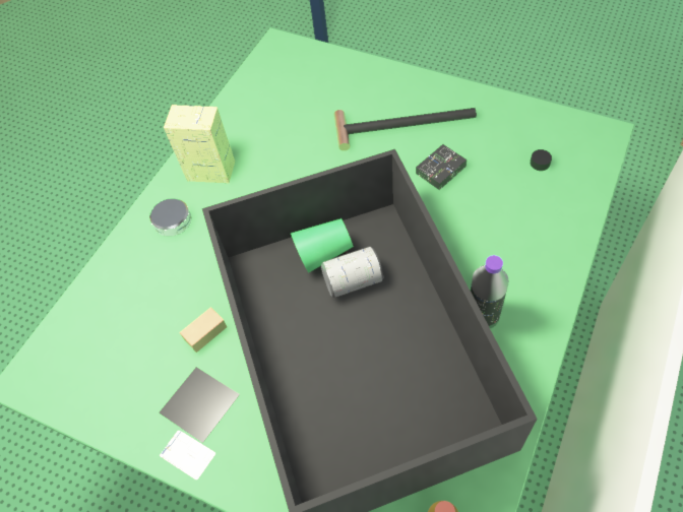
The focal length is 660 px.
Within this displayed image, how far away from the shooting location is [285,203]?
4.356ft

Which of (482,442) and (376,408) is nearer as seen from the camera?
(482,442)

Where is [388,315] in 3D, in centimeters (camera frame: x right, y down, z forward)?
(9.5, 11.9, 130.4)

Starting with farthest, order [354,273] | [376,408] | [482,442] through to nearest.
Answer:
[354,273] > [376,408] > [482,442]

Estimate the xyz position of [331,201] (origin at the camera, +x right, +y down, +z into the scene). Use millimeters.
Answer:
(-20, -114, 1372)

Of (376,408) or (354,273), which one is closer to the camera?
(376,408)

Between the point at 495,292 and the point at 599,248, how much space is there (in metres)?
1.33

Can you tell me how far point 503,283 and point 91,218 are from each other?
6.222ft

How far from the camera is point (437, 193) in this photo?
1.46m

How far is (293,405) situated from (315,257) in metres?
0.29

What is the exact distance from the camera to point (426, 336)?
4.174 ft

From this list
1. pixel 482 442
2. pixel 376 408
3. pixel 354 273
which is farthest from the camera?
pixel 354 273

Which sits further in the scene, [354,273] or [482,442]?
[354,273]

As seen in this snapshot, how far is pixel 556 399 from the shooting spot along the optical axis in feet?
6.67

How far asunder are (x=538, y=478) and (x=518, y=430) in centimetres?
101.7

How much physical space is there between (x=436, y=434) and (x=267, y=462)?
304 mm

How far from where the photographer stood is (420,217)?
1258mm

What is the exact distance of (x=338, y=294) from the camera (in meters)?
1.30

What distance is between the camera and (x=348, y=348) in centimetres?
127.2

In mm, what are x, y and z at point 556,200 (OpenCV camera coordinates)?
(475, -122, 1426)

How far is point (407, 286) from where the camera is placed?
1.34 meters

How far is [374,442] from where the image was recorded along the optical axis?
46.05 inches

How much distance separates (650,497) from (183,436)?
78.4 cm
